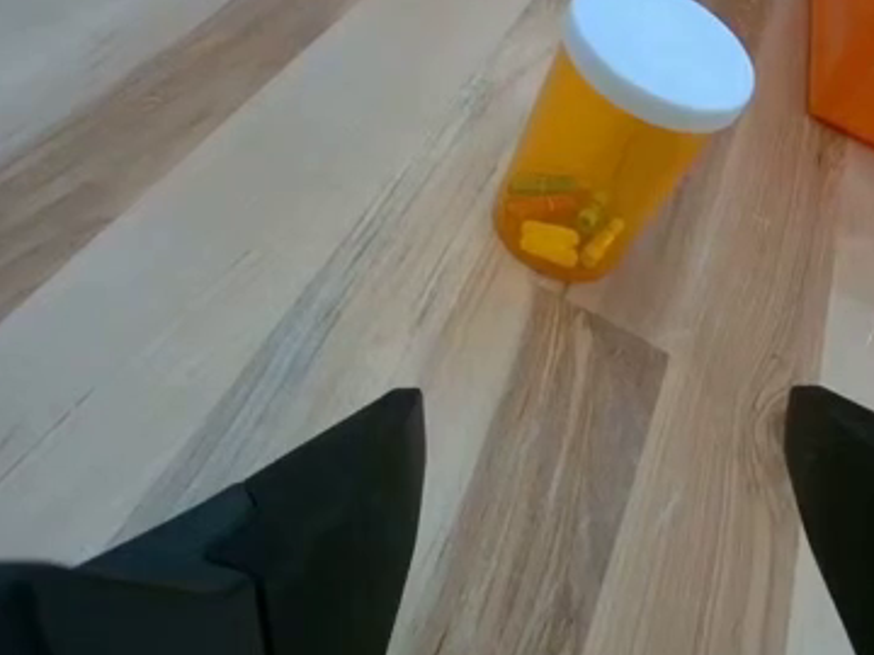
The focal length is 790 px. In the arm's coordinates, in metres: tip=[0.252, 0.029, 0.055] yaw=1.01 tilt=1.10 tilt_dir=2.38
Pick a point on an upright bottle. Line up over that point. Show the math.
Upright bottle: at (608, 120)
Going straight down, the gripper lands at: (475, 587)
Gap right in the image: about 0.006 m
Gap up in the image: about 0.081 m
Image right, in the arm's axes = (cos(yaw), sin(yaw)) = (cos(1.01), sin(1.01)) = (0.532, 0.847)
Image up, in the arm's axes = (-sin(yaw), cos(yaw)) = (-0.847, 0.532)
Move = gap right * image right + gap up * image up = 0.006 * (0.532, 0.847) + 0.081 * (-0.847, 0.532) = (-0.065, 0.048) m
Goal = tip + move = (0.252, 0.029) + (-0.065, 0.048) = (0.187, 0.077) m
Distance to move = sqrt((-0.065)^2 + 0.048^2) = 0.081 m
Lined up to begin with (within 0.02 m)? 0.081 >= 0.02, so no
